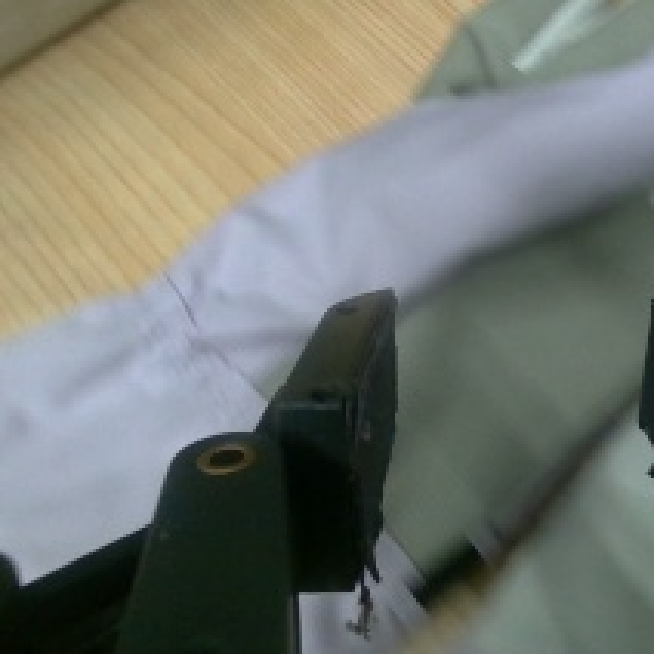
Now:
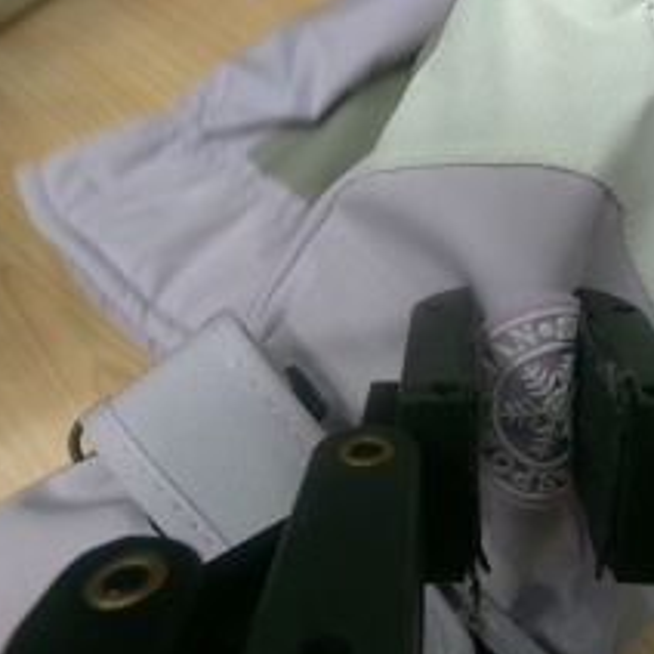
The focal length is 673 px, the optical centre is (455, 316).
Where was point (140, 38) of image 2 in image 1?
[132, 131]
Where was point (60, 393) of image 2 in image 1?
out of view
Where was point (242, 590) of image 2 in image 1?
on the gripper
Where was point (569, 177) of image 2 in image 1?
out of view
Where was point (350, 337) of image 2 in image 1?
out of view
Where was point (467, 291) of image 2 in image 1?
moved
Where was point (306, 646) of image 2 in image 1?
on the gripper
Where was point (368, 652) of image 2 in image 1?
on the gripper
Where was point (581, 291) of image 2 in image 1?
moved
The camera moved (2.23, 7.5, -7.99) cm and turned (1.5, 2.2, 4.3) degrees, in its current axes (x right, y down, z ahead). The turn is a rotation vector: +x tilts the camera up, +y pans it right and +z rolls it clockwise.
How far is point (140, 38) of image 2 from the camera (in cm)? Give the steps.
In image 1: (132, 131)
Lens distortion: small
With the camera's turn undone = (132, 131) rotated by (-1.5, -2.2, -4.3) degrees = (89, 172)
Shift in y = 172 - 38 = 134 px
Pixels from centre = 172 - 316 = -144 px
Depth = (focal length · move down - pixels from centre · move ahead) / shift = (673 · 7.5 - (-144) · (-7.99)) / 134 = (5047.5 - 1150.56) / 134 = 3896.94 / 134 = 29.1 cm
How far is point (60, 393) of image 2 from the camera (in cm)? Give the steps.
In image 1: out of view, so can't triangulate
Depth by eye ≈ 22.1 cm
